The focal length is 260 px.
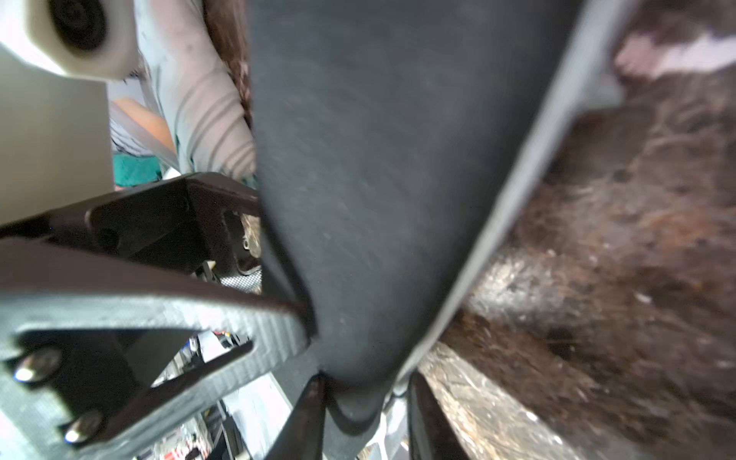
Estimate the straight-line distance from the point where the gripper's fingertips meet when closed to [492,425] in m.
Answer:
0.060

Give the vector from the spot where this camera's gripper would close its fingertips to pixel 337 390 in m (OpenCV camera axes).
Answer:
(-0.009, -0.003, -0.009)

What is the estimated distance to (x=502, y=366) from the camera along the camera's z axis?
9.8 cm

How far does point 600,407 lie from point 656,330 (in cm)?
2.9

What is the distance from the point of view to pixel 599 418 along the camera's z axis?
7.9cm

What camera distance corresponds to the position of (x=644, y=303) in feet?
0.212

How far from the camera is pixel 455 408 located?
12.2 centimetres

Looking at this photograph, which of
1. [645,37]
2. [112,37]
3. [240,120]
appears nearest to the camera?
[645,37]

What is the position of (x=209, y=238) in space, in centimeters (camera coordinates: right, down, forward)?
(-8.3, 0.1, 13.8)

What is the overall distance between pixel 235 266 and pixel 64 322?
0.075m

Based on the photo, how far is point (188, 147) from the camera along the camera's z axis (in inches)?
6.39

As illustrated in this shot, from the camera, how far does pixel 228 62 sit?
17.3cm

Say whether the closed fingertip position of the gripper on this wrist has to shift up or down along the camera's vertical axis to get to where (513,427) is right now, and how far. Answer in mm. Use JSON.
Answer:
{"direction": "down", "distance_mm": 20}

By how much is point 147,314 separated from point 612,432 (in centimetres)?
13.6

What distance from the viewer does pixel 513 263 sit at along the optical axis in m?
0.084

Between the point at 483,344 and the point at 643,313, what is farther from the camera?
the point at 483,344

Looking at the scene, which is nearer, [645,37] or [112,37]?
[645,37]

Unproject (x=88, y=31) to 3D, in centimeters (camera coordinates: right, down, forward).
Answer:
(-7.3, -5.1, 6.9)

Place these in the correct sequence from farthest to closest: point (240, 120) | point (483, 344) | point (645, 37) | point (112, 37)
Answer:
1. point (240, 120)
2. point (483, 344)
3. point (112, 37)
4. point (645, 37)

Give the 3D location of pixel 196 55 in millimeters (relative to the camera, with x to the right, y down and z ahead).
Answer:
(-104, -105, 160)

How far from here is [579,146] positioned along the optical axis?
6.5cm

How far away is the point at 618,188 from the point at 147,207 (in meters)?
0.163

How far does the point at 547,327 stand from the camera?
82 millimetres

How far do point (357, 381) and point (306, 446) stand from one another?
2.3 cm

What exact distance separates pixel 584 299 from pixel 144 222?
0.537 feet

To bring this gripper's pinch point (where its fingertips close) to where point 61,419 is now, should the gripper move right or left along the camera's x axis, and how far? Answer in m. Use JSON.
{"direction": "left", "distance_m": 0.082}

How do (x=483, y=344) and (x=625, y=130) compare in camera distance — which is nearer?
(x=625, y=130)
